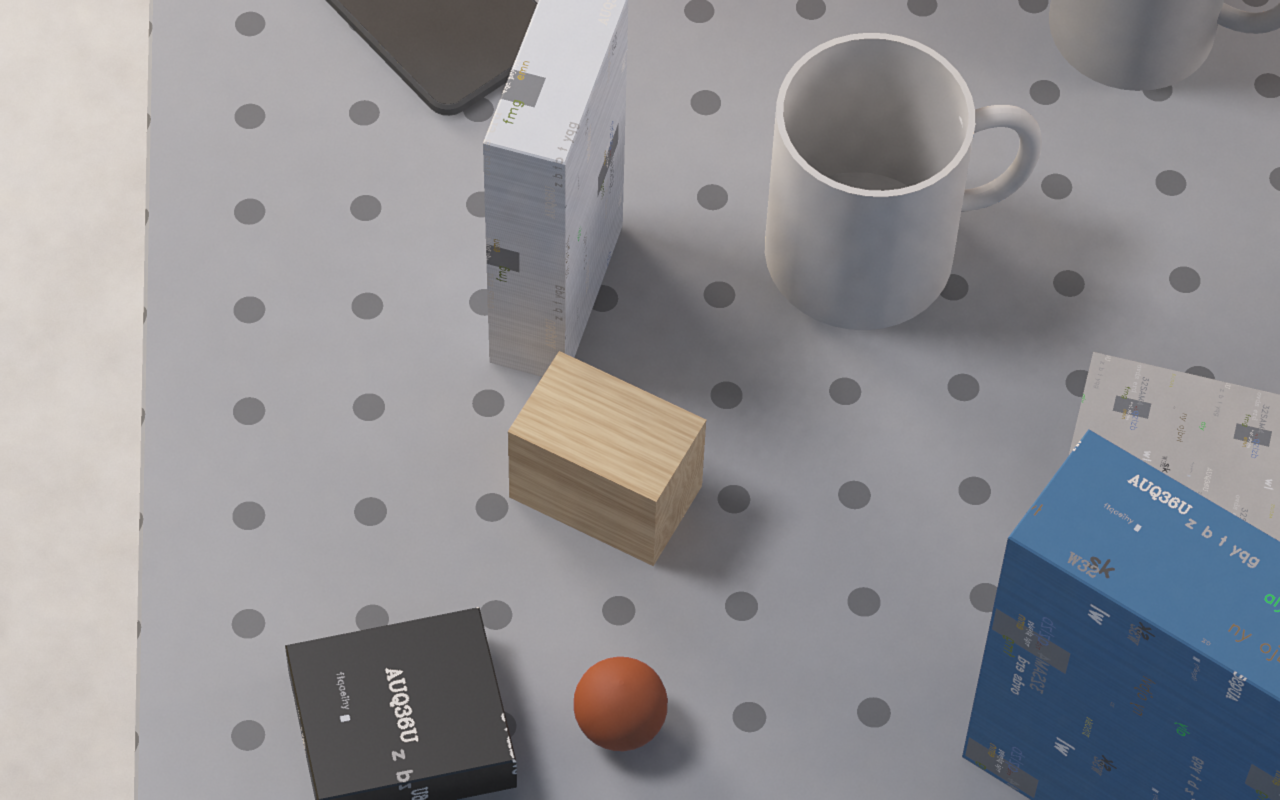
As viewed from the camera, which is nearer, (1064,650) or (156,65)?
(1064,650)

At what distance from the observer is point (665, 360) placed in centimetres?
172.5

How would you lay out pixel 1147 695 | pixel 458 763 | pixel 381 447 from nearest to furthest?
pixel 1147 695 → pixel 458 763 → pixel 381 447

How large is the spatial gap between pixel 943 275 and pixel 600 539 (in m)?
0.202

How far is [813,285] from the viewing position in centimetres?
171.6

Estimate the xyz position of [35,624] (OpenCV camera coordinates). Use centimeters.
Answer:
(-41.9, 15.6, 266.8)

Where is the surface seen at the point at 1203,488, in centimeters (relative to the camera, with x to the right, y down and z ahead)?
(24.7, 3.9, 168.3)

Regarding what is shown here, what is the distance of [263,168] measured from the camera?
5.821 ft

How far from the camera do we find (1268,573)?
1.454 meters

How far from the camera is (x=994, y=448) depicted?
1.705m

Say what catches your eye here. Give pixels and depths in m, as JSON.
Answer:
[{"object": "box", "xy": [403, 711], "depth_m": 1.604}, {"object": "ball", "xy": [620, 703], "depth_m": 1.595}]

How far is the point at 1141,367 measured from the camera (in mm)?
1714

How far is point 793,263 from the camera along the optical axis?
171.4 centimetres

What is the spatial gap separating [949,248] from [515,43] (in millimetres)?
236

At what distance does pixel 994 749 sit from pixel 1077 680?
0.328 feet

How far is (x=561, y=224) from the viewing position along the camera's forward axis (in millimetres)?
1608

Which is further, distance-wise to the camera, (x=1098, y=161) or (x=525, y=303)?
(x=1098, y=161)

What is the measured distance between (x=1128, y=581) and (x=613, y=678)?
250mm
